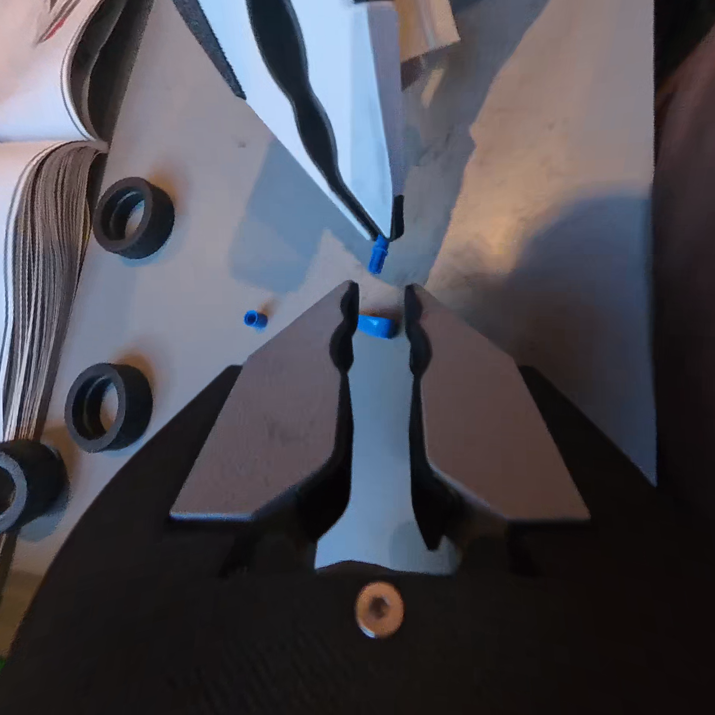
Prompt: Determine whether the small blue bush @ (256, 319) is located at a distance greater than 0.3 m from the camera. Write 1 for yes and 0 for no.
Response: 0

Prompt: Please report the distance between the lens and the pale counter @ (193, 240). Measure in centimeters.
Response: 21.6 cm

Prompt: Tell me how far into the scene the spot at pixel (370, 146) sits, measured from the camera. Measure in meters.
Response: 0.113 m

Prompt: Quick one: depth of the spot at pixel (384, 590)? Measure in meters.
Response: 0.055 m

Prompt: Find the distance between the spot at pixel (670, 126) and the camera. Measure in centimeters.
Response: 13.0 cm

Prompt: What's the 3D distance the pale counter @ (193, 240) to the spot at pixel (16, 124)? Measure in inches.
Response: 5.9 in

